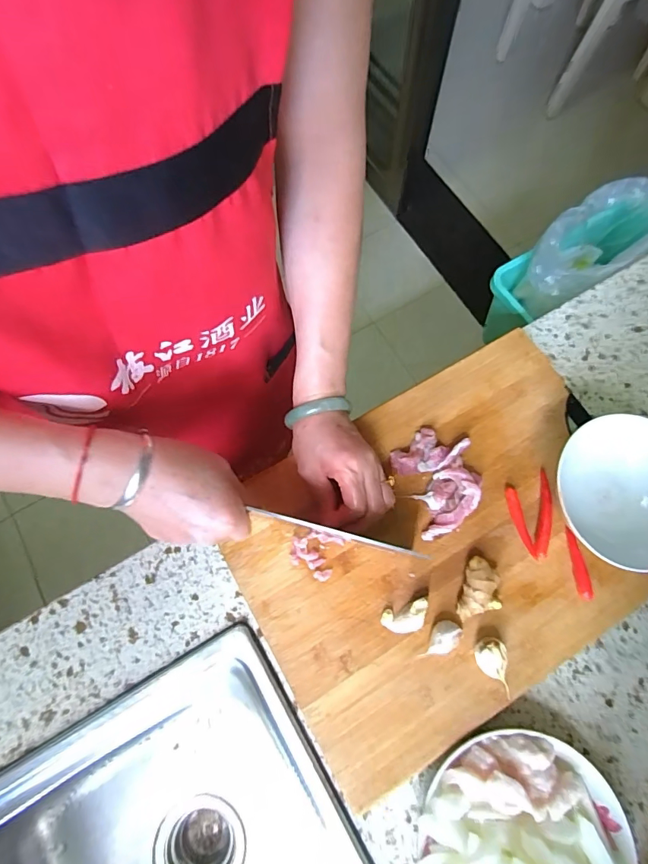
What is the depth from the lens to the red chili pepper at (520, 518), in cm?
42.0
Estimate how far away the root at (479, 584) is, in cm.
39.5
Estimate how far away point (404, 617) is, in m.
0.382
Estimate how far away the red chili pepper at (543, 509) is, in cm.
42.1
